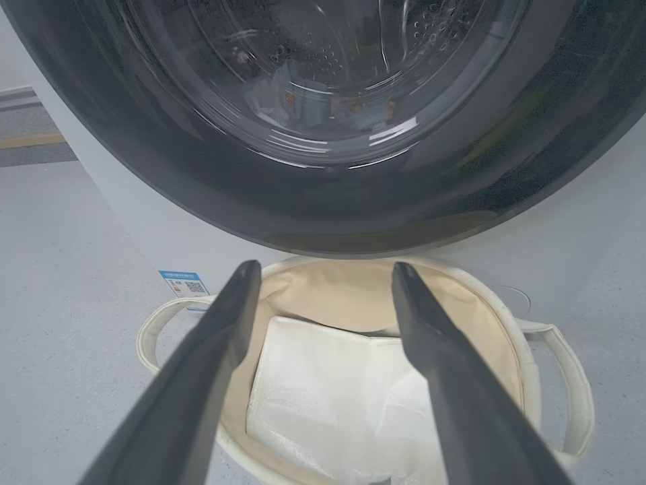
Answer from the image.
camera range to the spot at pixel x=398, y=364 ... 42 centimetres
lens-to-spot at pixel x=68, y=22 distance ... 25 centimetres
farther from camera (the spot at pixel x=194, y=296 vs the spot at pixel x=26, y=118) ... the spot at pixel x=26, y=118
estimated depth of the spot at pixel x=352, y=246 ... 33 centimetres
